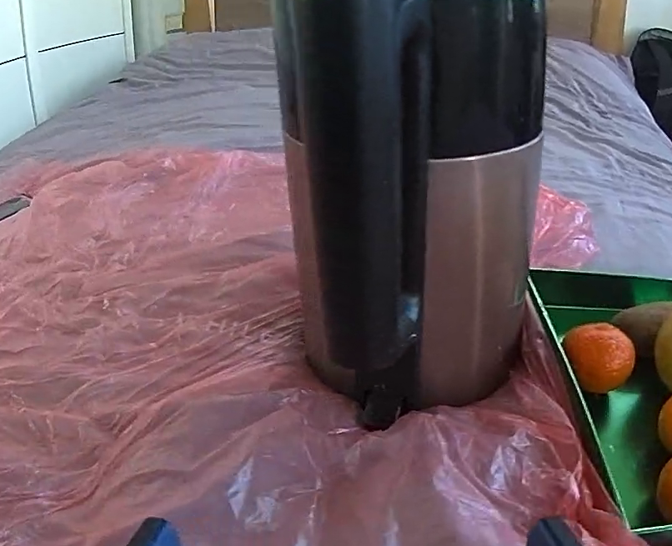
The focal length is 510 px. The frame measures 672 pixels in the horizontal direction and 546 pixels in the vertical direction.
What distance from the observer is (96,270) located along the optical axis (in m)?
0.401

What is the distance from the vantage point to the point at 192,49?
1475mm

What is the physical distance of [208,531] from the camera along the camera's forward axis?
19.6cm

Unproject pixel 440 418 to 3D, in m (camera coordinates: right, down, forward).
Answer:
(0.054, 0.074, 0.252)

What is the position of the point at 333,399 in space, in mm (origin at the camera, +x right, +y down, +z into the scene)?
(-2, 71, 284)

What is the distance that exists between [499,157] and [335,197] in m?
0.094

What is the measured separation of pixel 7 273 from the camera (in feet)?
1.355

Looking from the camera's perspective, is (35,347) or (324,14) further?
(35,347)

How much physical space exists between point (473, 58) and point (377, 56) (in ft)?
0.221

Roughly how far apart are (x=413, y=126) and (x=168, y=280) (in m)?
0.250

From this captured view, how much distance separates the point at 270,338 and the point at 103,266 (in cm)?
17.2

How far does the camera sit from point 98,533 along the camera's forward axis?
193 millimetres

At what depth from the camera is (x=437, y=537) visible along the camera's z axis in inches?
7.20

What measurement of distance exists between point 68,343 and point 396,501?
0.837ft

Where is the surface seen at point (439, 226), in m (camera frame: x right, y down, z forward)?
(0.045, -0.022, 0.225)

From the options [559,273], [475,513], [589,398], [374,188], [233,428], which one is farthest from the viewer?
[559,273]

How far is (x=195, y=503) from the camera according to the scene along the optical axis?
0.209 meters

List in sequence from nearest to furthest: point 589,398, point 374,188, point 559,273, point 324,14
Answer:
point 324,14 → point 374,188 → point 589,398 → point 559,273

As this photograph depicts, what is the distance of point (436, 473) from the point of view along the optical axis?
209 millimetres

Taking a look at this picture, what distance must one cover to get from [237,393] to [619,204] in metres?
0.493

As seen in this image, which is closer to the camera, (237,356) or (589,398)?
(589,398)

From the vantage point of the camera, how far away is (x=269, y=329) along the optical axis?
1.149 feet

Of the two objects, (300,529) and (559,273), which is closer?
(300,529)
